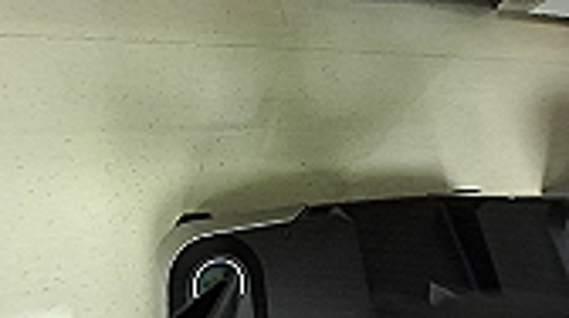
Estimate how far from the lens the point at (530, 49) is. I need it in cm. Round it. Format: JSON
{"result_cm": 98}
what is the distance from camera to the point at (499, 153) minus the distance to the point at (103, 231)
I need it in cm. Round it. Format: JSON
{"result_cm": 29}
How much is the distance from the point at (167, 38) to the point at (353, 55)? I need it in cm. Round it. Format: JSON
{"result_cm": 45}
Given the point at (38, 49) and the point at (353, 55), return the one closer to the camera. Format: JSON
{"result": "point at (38, 49)"}
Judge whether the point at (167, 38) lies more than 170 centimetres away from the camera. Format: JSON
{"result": false}
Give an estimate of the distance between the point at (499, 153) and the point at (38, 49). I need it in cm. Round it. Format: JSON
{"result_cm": 114}
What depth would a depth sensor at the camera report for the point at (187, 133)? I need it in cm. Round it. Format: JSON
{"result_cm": 64}
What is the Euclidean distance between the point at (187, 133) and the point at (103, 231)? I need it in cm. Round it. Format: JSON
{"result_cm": 24}
